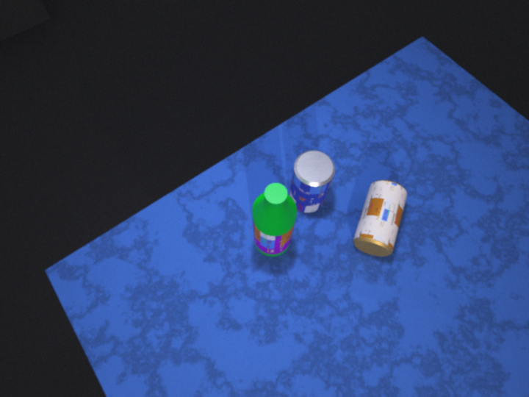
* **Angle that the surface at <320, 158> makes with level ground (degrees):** 0
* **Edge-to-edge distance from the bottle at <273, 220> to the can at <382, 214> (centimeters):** 11
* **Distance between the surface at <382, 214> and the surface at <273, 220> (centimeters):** 21
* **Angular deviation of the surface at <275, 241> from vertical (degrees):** 0
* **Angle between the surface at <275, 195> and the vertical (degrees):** 90
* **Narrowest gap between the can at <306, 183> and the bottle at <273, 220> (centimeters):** 4
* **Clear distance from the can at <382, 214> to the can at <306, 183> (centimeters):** 7
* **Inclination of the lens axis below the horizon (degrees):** 66
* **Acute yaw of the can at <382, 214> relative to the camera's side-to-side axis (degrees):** 68
